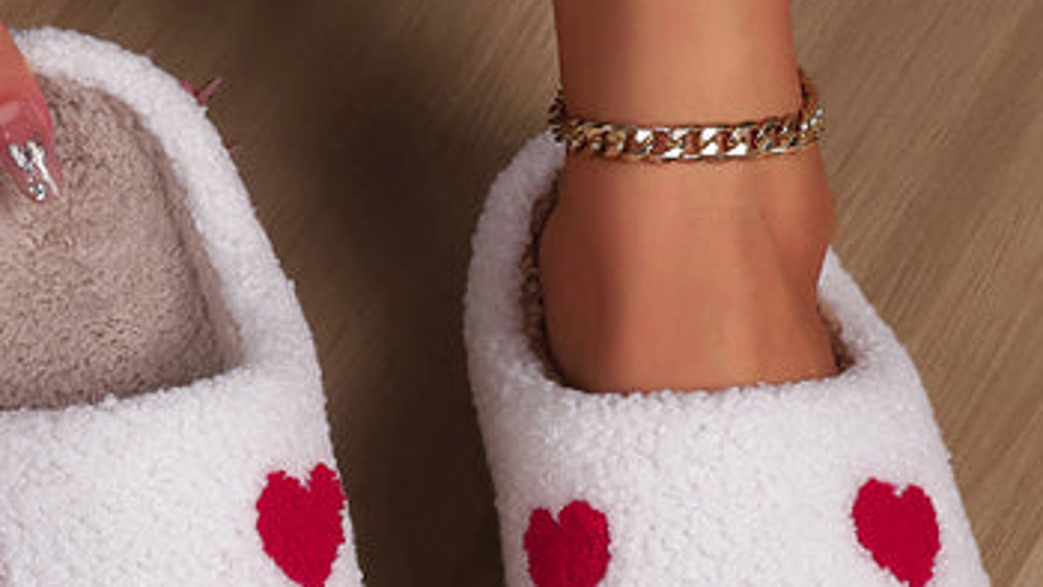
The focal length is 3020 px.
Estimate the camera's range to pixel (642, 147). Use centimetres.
73.6 centimetres, roughly.
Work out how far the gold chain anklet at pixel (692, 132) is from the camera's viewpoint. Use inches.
Maybe 28.9 inches.
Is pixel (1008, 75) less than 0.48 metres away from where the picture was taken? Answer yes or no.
No.
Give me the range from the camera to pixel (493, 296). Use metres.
Estimated at 0.790 metres.
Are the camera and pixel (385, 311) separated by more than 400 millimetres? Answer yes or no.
Yes.
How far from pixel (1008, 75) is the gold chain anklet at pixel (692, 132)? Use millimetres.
Approximately 200 millimetres.
